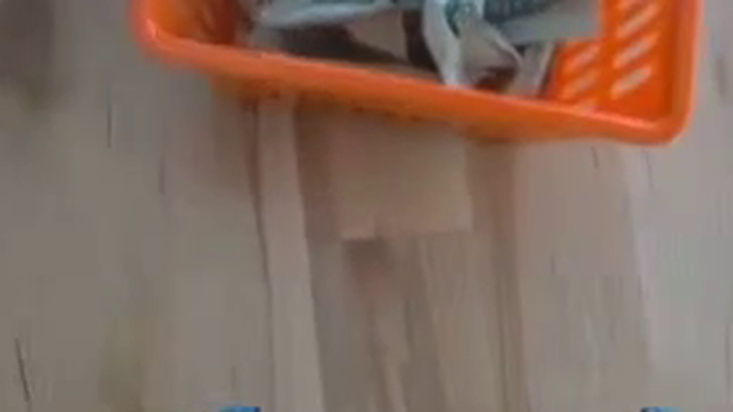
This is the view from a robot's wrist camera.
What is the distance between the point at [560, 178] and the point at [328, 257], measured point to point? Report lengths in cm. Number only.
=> 6.6
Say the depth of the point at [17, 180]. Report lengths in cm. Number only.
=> 21.3
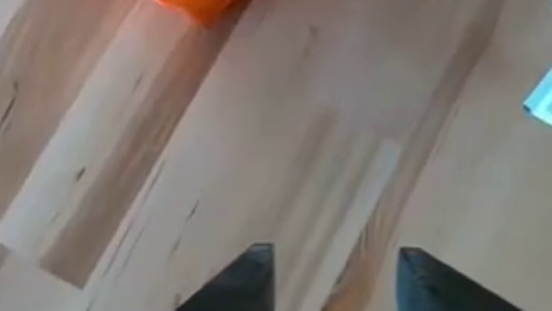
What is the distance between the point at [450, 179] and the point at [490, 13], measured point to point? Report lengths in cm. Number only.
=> 7.6
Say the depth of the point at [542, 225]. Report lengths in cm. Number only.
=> 22.8
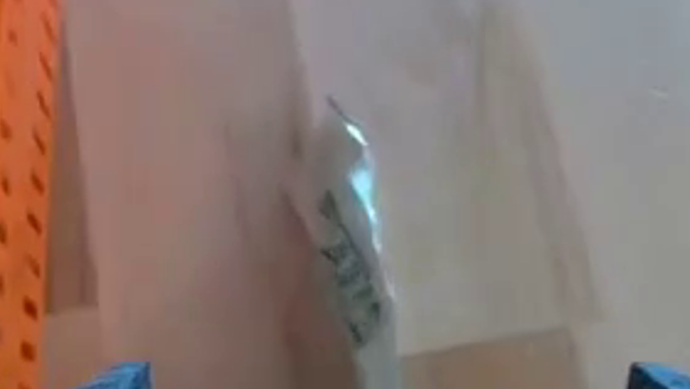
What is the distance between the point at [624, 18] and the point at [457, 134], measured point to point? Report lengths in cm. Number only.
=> 4.2
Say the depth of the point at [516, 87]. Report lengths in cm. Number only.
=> 15.8
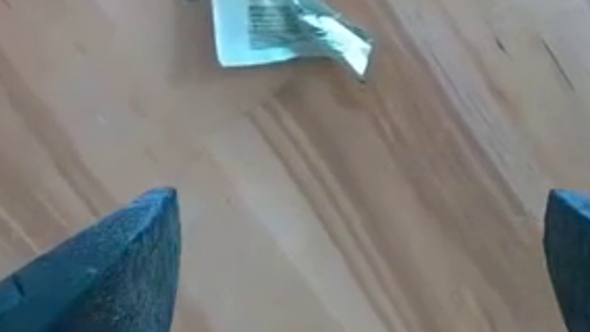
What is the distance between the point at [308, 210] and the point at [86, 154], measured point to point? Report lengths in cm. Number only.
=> 7.6
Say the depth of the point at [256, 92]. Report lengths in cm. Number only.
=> 22.4
